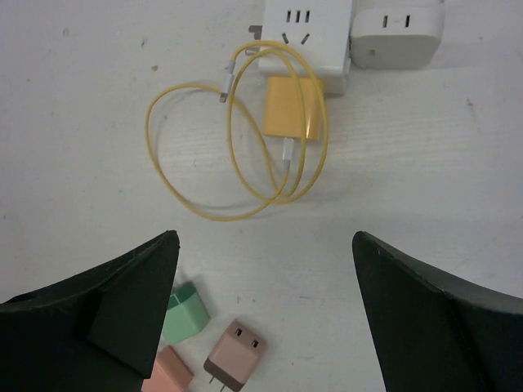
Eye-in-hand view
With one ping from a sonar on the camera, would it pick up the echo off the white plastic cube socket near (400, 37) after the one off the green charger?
no
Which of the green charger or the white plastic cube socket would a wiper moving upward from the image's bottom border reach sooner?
the green charger
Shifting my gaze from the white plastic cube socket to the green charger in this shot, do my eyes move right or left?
left
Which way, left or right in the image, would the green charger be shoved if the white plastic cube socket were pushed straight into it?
left
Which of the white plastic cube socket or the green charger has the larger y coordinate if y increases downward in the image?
the green charger
